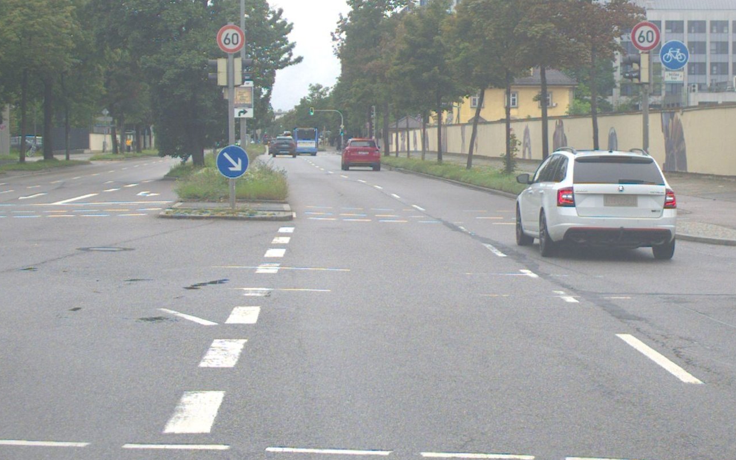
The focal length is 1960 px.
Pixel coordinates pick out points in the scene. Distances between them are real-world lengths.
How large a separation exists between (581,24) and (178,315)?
2929 cm

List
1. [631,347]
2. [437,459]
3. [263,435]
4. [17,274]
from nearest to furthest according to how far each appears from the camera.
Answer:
[437,459]
[263,435]
[631,347]
[17,274]

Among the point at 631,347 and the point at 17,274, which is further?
the point at 17,274

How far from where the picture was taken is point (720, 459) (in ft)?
31.6

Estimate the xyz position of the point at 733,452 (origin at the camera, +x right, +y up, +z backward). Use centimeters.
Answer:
(180, -109, -967)

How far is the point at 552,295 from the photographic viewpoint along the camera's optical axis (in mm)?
19298

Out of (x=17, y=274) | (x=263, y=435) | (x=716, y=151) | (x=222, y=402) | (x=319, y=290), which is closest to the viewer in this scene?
(x=263, y=435)

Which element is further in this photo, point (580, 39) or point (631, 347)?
point (580, 39)

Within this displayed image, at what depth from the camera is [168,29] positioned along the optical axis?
71.9 metres

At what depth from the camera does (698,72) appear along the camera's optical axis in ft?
129

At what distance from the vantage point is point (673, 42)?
39.3 meters

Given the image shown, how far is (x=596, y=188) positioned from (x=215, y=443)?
15.3m

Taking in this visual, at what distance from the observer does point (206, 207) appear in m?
40.6

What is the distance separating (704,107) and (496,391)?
51.6 m

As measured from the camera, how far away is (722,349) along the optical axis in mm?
14893

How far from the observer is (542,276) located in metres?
22.2

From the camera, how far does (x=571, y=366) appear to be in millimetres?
13502

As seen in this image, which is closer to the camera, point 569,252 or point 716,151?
point 569,252

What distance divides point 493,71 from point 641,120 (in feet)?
19.3

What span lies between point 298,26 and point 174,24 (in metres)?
5.75

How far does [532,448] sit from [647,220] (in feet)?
48.9

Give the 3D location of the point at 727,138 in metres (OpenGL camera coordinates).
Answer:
(10.93, 2.75, -59.48)

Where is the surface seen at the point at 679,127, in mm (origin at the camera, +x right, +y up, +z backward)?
(10645, 3492, -66851)
